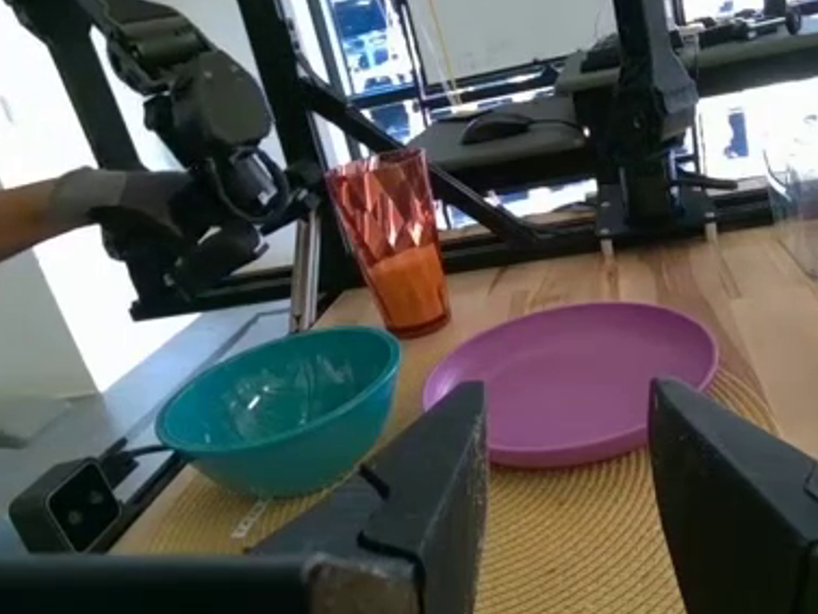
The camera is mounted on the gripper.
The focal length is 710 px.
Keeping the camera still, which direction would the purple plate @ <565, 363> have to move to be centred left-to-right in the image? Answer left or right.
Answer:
left
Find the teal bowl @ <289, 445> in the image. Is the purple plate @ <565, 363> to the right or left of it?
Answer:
right
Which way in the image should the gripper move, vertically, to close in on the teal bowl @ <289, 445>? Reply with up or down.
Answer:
down
